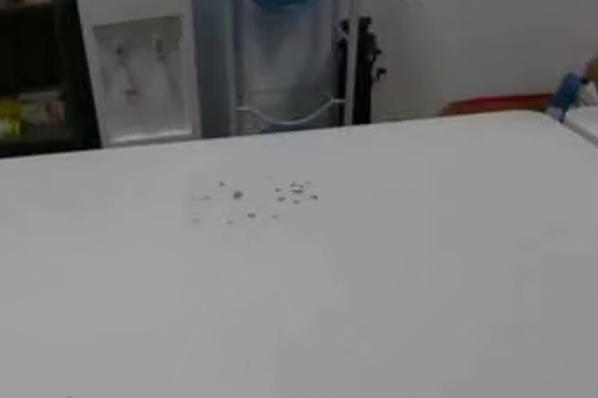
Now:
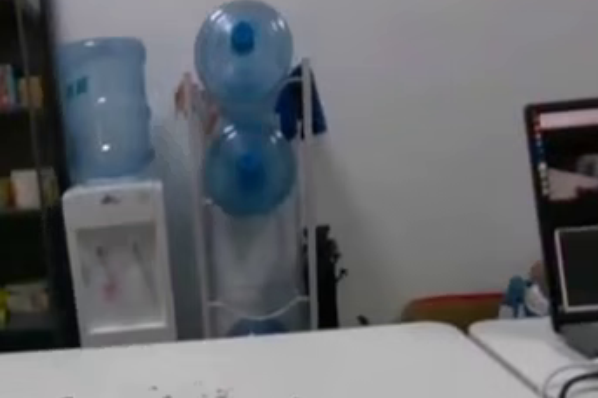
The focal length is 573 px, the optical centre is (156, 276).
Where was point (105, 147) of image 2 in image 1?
out of view
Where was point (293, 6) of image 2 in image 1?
out of view
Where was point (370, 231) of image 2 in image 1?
[415, 23]
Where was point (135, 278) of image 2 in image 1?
[158, 80]
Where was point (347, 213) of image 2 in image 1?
[393, 1]
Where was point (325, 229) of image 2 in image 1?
[367, 21]
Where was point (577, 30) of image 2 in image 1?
out of view
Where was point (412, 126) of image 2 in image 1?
out of view
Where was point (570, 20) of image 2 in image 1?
out of view
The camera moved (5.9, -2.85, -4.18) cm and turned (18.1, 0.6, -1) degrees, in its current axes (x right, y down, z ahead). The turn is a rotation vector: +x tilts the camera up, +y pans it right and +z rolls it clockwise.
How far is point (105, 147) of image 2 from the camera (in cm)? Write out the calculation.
In image 1: out of view, so can't triangulate
Depth by eye ≈ 171.6 cm
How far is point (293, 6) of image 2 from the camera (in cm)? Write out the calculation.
In image 1: out of view, so can't triangulate
Depth by eye ≈ 186.6 cm
